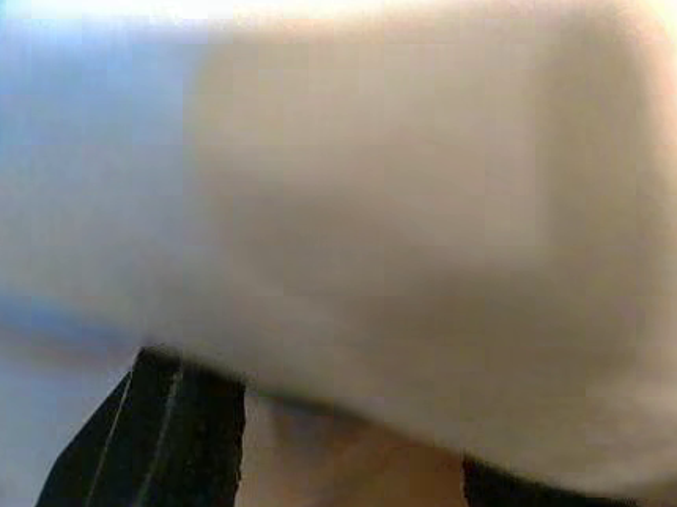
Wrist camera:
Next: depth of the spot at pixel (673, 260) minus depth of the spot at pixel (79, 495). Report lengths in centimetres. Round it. about 2 cm
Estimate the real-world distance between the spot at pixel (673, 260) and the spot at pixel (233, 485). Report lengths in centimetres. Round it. about 6 cm
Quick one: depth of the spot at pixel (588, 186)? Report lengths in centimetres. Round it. about 8 cm
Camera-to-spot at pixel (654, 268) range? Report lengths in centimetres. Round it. about 8 cm
